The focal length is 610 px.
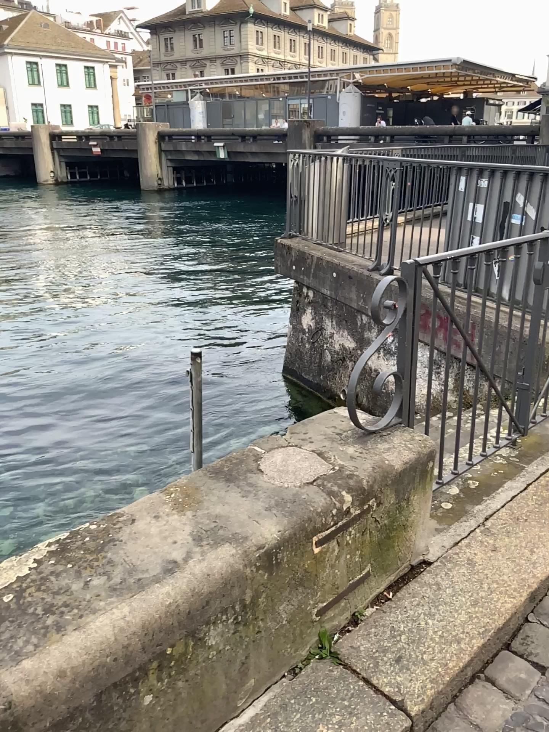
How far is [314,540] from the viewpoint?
170cm

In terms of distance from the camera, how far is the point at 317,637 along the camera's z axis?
1789 millimetres

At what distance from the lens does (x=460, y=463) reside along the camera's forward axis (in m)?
2.79

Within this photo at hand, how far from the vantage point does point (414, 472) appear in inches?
80.0

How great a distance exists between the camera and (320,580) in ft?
5.80

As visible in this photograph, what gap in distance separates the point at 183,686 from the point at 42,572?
426 millimetres

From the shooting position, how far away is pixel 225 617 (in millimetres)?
1501

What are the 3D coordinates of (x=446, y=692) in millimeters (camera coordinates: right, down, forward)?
(490, 948, 1731)

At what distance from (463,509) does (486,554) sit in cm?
29

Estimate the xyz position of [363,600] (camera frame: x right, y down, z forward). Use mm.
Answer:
(288, 777, 1955)

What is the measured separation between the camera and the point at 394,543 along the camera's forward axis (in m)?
2.06

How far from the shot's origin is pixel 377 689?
167 cm

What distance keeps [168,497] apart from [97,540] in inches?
9.4

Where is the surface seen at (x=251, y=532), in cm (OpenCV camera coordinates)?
(-6, 45, 159)

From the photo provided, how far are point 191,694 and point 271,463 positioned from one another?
0.67 m

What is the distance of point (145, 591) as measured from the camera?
53.7 inches

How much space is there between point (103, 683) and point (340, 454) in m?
0.98
